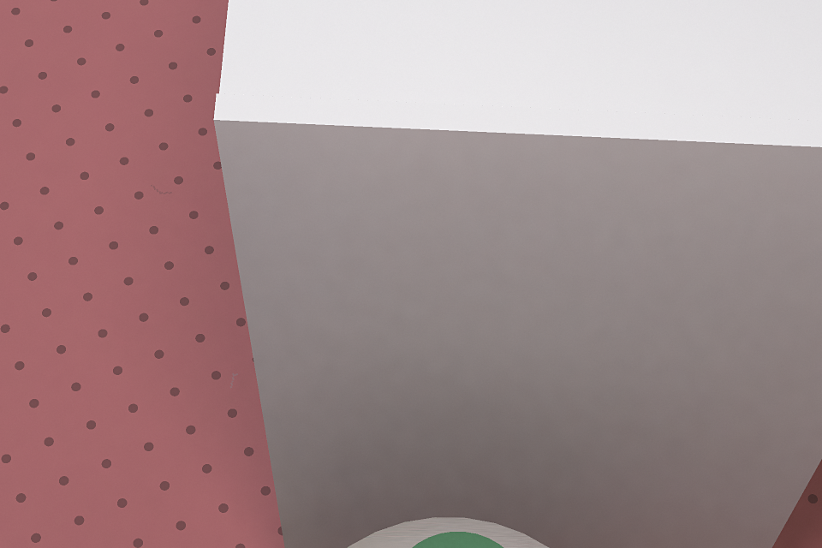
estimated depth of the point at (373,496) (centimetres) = 61.6
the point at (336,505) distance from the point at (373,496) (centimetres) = 1.6
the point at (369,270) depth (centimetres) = 46.9
